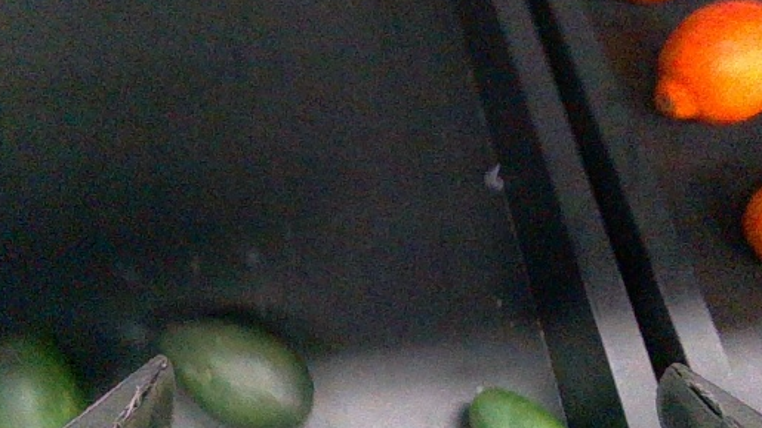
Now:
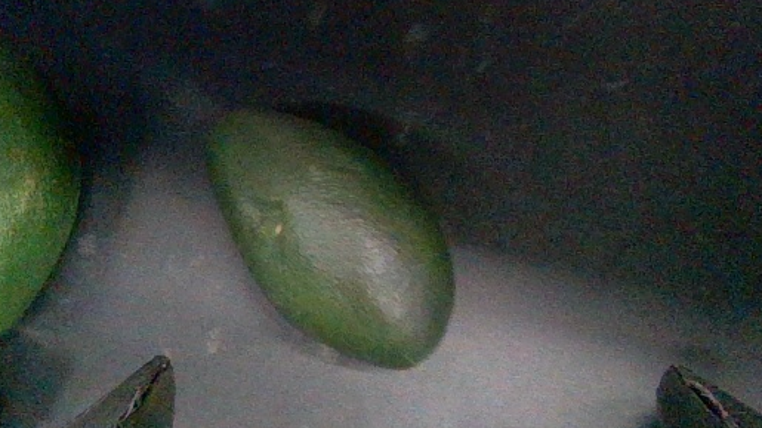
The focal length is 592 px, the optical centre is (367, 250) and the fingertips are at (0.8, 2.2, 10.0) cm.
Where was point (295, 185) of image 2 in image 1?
[212, 352]
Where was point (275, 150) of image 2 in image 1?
[197, 338]
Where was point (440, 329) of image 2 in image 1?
[310, 403]
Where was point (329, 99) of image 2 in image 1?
[216, 305]
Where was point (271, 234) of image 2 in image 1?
[207, 380]
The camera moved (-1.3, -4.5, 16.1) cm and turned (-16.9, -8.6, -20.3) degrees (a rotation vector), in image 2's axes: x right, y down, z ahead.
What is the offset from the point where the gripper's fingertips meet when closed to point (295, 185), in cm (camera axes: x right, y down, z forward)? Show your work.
Match in image 1: (212, 352)
Lens distortion: small
With the camera's turn undone = (212, 352) rotated by (16.9, 8.6, 20.3) degrees = (308, 136)
Shift in y = 136 - 185 = -49 px
Pixels from centre = 136 - 250 = -114 px
Depth = (focal length * move down - pixels from centre * move ahead) / shift = (592 * (-4.5) - (-114) * 16.1) / (-49) = (-2664 - (-1835.4)) / (-49) = -828.6 / (-49) = 16.9 cm
Right of the camera = (x - centre x) * depth / focal length = (295 - 367) * 16.9 / 592 = -2.1 cm
Down from the camera = (y - centre y) * depth / focal length = (185 - 250) * 16.9 / 592 = -1.9 cm
From the fingertips = (right, down, depth) - fingertips = (-2.1, -1.9, 16.9) - (0.8, 2.2, 10.0) = (-2.9, -4.1, 6.9) cm
Is that point where the fingertips would close? no
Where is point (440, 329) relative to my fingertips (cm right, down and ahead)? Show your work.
Match in image 1: (310, 403)
Lens distortion: small
With the camera's turn undone = (310, 403) rotated by (16.9, 8.6, 20.3) degrees = (381, 215)
Shift in y = 215 - 329 = -114 px
Pixels from centre = 215 - 250 = -35 px
Depth = (focal length * move down - pixels from centre * move ahead) / shift = (592 * (-4.5) - (-35) * 16.1) / (-114) = (-2664 - (-563.5)) / (-114) = -2100.5 / (-114) = 18.4 cm
Right of the camera = (x - centre x) * depth / focal length = (440 - 367) * 18.4 / 592 = 2.3 cm
Down from the camera = (y - centre y) * depth / focal length = (329 - 250) * 18.4 / 592 = 2.5 cm
From the fingertips = (right, down, depth) - fingertips = (2.3, 2.5, 18.4) - (0.8, 2.2, 10.0) = (1.5, 0.3, 8.4) cm
Is that point where the fingertips would close? no
